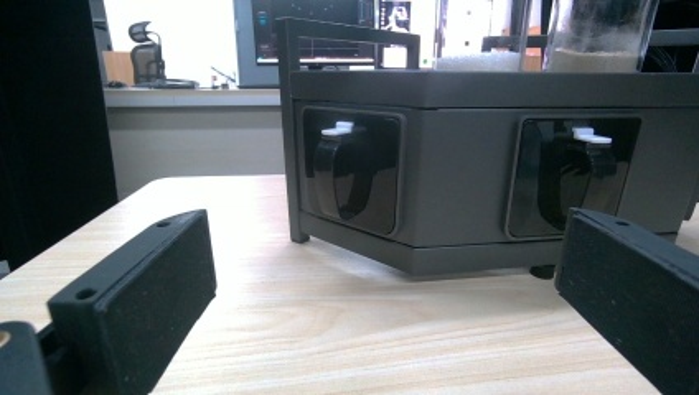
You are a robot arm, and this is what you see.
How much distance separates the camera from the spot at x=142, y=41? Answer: 2688 mm
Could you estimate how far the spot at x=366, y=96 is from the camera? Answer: 266 mm
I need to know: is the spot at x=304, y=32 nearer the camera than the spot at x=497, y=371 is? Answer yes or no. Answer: no
